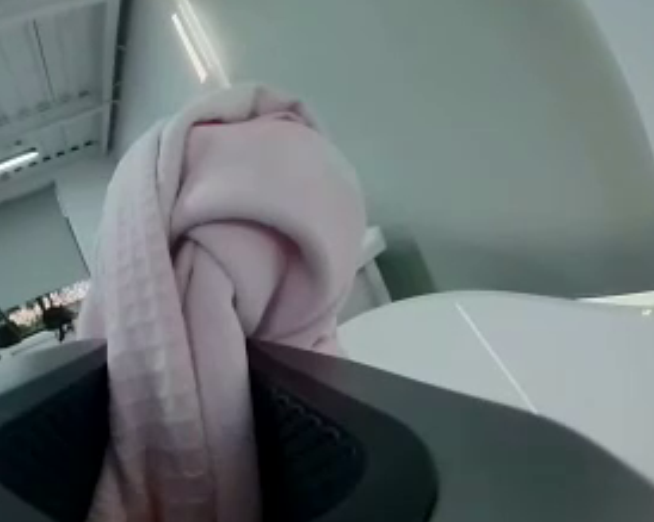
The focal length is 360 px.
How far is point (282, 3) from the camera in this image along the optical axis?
1.172 meters

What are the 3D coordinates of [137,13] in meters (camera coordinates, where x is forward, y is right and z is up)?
(1.766, -1.150, 1.620)

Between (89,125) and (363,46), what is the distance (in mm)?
3548

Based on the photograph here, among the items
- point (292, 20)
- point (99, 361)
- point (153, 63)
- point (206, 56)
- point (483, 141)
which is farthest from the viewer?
point (153, 63)

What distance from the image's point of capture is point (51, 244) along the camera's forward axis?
3.386 meters

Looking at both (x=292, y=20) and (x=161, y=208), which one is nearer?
(x=161, y=208)

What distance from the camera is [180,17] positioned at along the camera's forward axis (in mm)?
1568

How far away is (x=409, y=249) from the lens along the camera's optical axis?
1415 millimetres

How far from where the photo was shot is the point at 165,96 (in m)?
2.085

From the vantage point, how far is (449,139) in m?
1.066

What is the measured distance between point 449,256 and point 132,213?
129.4 cm

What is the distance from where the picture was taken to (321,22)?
44.05 inches

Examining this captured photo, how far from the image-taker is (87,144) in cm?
341.2

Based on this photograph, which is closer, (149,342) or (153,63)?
(149,342)

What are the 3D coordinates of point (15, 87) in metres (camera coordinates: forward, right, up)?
(2.019, -2.553, 1.396)

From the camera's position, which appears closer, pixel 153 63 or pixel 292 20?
pixel 292 20

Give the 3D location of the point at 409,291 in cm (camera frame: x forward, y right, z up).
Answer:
(153.2, 32.2, -12.4)

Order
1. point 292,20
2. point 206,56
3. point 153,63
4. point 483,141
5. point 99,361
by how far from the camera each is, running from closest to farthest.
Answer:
point 99,361, point 483,141, point 292,20, point 206,56, point 153,63

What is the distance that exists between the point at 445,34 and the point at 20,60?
2883 mm

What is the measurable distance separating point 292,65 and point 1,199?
378.4 cm

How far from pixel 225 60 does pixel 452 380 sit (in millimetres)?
1669

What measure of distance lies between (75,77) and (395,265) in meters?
3.138

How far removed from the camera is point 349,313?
125.6 cm
